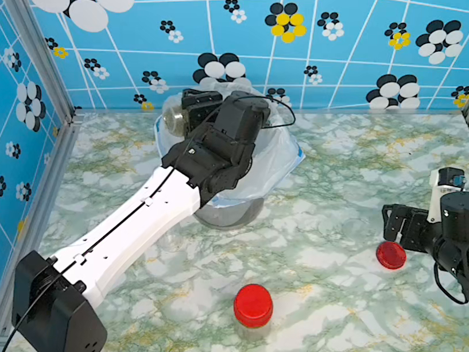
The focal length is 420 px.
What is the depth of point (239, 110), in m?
0.563
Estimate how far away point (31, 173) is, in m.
1.111
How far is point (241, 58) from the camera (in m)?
1.137
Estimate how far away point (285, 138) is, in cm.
84.4
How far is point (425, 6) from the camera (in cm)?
101.1
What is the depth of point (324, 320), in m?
0.860
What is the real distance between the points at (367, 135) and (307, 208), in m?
0.301
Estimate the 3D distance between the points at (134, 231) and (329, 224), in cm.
61.7
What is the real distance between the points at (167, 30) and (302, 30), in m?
0.344
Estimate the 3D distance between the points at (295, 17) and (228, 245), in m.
0.574
